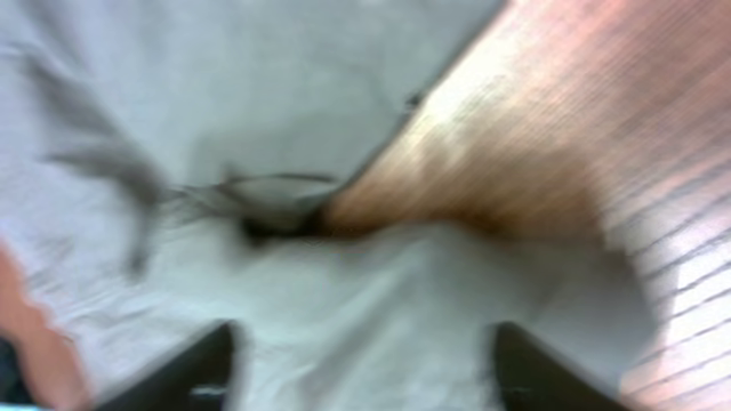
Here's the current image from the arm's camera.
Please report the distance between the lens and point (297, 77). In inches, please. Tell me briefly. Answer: In camera coordinates, point (297, 77) has a depth of 7.4 in.
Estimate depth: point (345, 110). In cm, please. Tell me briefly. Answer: From the lens, point (345, 110) is about 18.4 cm away.
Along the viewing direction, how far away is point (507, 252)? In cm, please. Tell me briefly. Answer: The camera is separated from point (507, 252) by 17.0 cm.
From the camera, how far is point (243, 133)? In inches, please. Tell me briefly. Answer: In this image, the depth of point (243, 133) is roughly 8.5 in.
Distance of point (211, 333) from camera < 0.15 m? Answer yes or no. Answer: yes
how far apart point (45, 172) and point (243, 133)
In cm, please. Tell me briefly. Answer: Measured in 3D, the distance from point (45, 172) to point (243, 133) is 23.7 cm.
